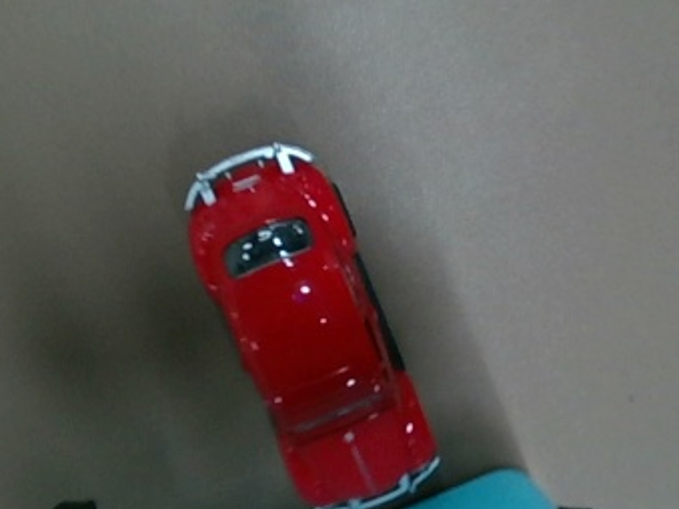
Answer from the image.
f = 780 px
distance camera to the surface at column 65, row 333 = 24.2 cm
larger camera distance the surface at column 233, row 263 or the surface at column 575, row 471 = the surface at column 575, row 471
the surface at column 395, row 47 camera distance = 23.1 cm
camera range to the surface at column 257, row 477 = 25.4 cm
